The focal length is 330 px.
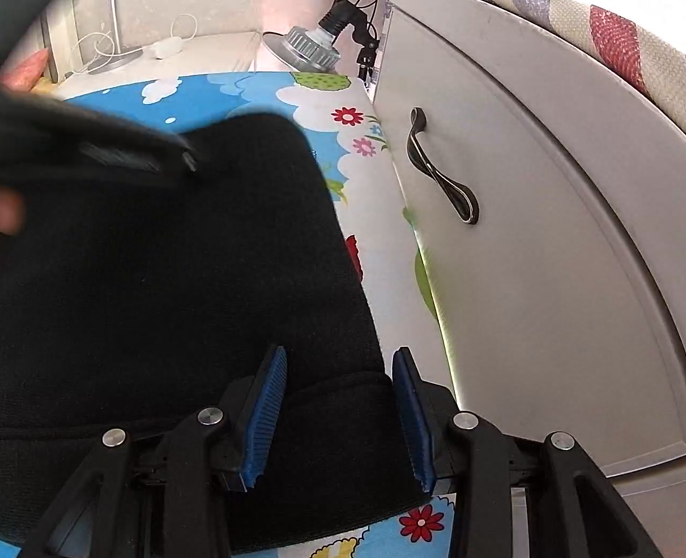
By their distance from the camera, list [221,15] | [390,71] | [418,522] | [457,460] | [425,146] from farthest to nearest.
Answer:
[221,15] > [390,71] > [425,146] > [418,522] > [457,460]

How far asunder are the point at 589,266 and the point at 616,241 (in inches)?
0.63

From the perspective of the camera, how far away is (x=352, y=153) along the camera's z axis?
0.29 metres

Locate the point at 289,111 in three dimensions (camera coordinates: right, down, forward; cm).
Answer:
(-5.8, -18.2, 32.4)

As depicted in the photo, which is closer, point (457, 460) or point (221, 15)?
point (457, 460)

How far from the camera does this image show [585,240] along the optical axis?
93 millimetres

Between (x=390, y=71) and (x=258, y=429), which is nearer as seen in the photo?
(x=258, y=429)

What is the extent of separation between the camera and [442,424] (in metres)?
0.08

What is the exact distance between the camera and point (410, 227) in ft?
0.81

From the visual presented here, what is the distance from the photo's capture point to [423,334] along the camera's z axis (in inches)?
7.78

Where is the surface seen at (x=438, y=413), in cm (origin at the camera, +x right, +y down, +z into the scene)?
(2.5, 3.6, 8.0)

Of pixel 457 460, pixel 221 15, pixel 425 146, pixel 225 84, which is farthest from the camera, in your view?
pixel 221 15

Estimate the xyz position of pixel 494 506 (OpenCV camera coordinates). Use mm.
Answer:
(29, 44, 47)

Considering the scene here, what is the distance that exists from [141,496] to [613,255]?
150mm

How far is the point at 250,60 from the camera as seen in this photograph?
20.30 inches

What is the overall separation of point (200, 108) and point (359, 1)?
477 mm

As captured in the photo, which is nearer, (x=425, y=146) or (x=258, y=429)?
(x=258, y=429)

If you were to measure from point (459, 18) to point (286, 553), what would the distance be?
31.4 centimetres

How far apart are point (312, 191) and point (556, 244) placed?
0.11m

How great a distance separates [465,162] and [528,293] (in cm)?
9.0

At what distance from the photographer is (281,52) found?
1.467 feet

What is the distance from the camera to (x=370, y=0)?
1.641 ft

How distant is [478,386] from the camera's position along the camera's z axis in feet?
0.54
